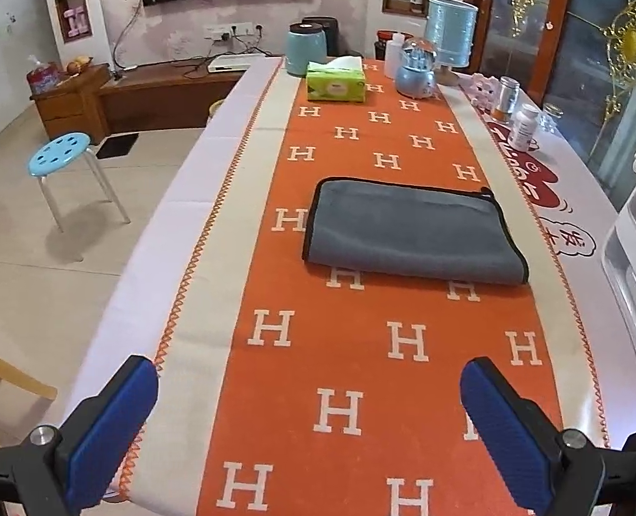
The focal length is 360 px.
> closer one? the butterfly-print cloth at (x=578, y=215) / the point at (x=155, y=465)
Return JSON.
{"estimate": null}
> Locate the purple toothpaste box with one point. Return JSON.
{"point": null}
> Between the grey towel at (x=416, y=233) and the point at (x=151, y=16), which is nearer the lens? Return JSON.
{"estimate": "grey towel at (x=416, y=233)"}
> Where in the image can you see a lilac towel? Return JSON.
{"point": null}
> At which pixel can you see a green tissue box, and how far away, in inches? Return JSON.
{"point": [337, 83], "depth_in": 29.5}
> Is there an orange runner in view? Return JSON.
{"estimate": true}
